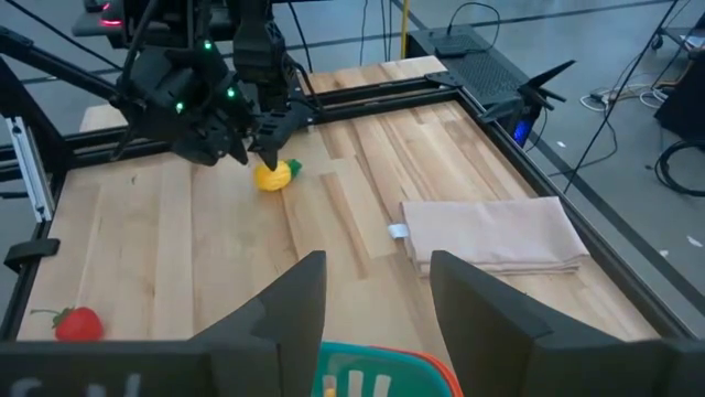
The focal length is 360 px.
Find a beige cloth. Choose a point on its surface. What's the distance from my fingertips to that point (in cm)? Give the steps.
Where the fingertips would meet: at (384, 261), depth ≈ 10.9 cm
Beige cloth: at (512, 236), depth ≈ 49.5 cm
Forward = object depth − fingertip depth = 49.5 − 10.9 = 38.6 cm
Right of the fingertips ≈ 21.7 cm
Down from the fingertips ≈ 3.1 cm
Distance = √(forward² + right² + down²) = √(38.6² + 21.7² + 3.1²) = 44.4 cm
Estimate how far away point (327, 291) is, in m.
0.45
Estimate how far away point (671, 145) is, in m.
1.96
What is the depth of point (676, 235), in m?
1.55
